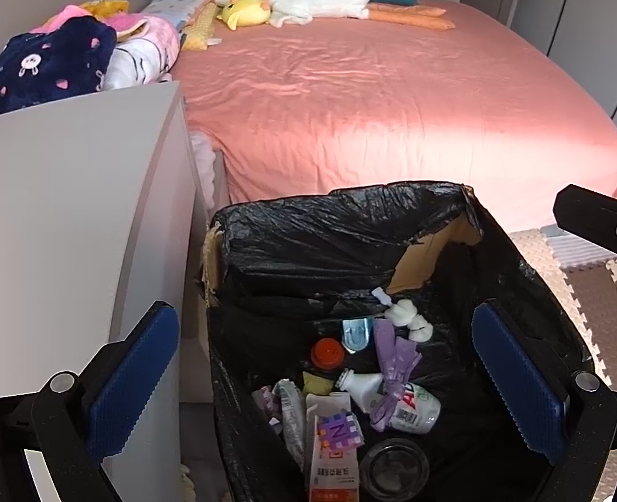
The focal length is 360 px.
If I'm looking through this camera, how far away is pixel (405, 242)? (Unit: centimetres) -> Roughly 45.4 cm
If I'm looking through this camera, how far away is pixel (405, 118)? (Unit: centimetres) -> Roughly 86.6 cm
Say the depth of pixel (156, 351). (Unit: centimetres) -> Roughly 9.6 cm
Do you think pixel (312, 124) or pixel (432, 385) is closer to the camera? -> Pixel (432, 385)
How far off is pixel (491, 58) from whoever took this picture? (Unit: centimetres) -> Roughly 115.0 cm
